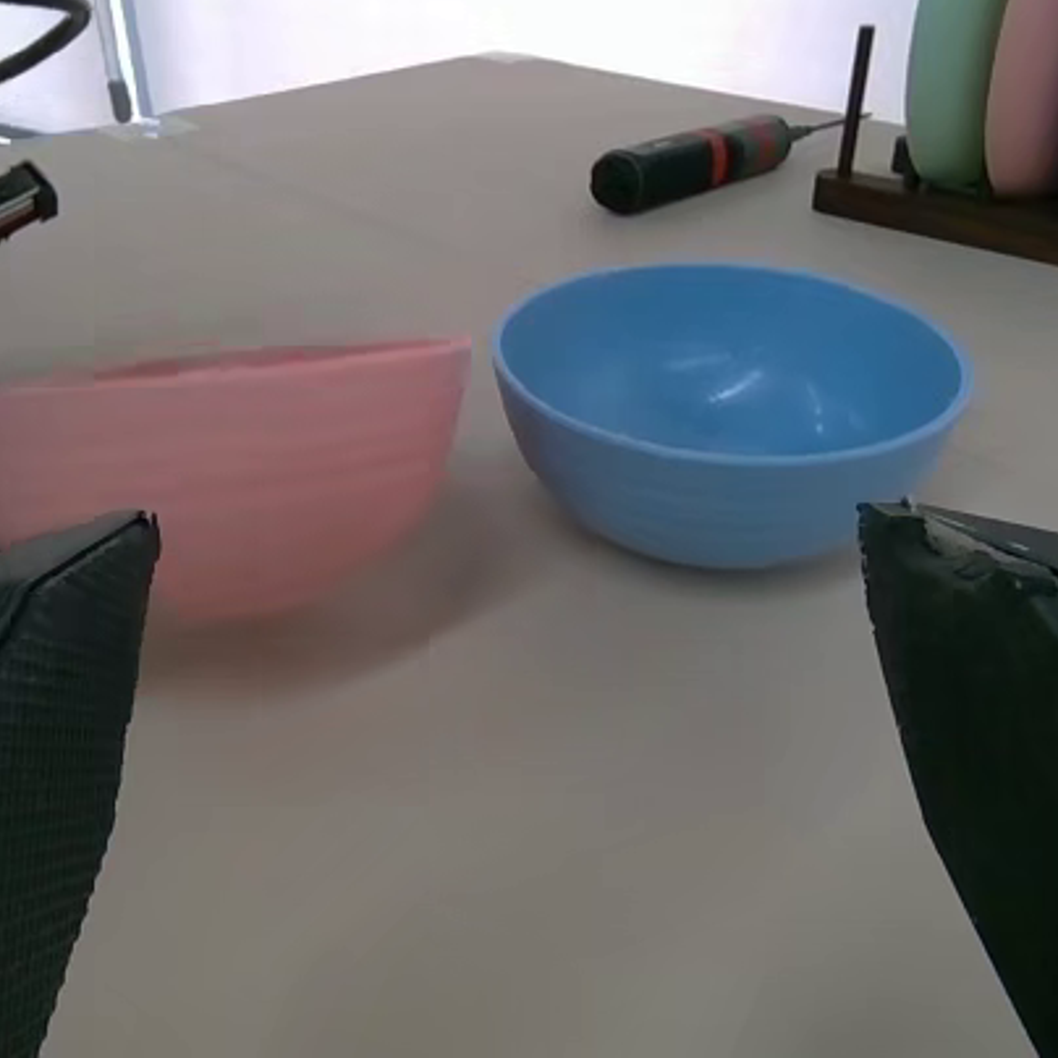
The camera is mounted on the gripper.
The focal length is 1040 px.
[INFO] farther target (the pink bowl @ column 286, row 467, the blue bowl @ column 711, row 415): blue bowl
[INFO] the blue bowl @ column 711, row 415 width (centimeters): 10.8
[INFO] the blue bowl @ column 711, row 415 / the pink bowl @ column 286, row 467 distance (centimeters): 17.6
